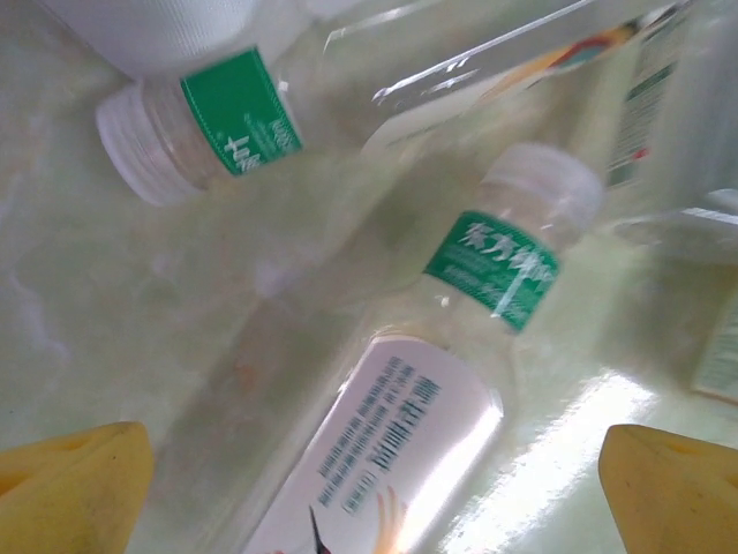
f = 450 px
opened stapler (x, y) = Not visible
green-banded bottle (x, y) = 197,128
farther of the spot at pixel 300,121 and the white-labelled bottle at pixel 392,451 = The spot at pixel 300,121
the spot at pixel 95,80 range from camera = 7.4 inches
distance from camera to the spot at pixel 510,34 = 7.7 inches
